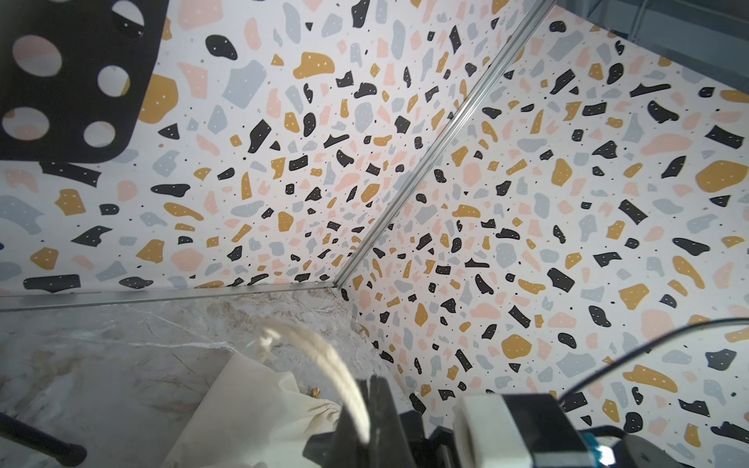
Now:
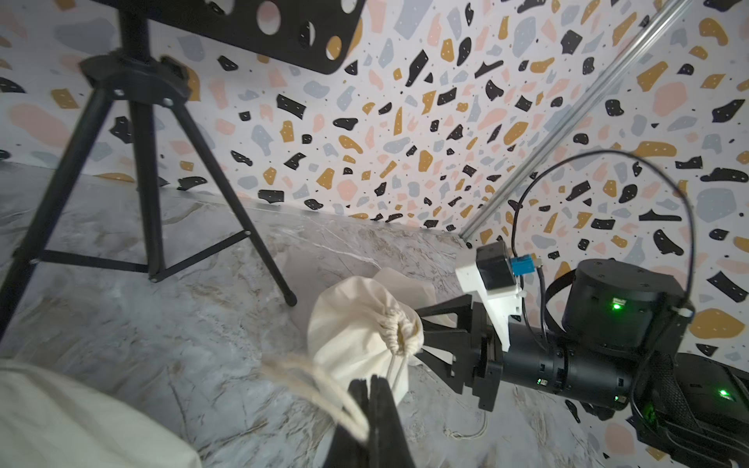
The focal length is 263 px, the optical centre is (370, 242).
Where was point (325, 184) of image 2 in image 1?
[152, 257]
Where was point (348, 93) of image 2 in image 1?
[170, 158]
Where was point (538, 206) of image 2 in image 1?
[397, 254]
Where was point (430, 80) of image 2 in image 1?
[276, 147]
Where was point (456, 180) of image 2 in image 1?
[322, 235]
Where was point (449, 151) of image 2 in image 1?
[310, 211]
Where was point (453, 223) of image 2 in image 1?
[326, 273]
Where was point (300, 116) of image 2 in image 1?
[91, 183]
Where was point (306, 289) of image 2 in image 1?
[108, 425]
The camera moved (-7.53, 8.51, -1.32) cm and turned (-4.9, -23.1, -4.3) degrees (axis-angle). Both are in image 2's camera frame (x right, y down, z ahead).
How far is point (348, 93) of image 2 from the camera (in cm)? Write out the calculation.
In image 1: (170, 158)
Lens distortion: small, but non-square pixels can throw off triangulation
Depth ≈ 49.3 cm
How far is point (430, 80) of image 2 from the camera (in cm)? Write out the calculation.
In image 1: (276, 147)
Lens distortion: small, but non-square pixels can throw off triangulation
Depth ≈ 52.3 cm
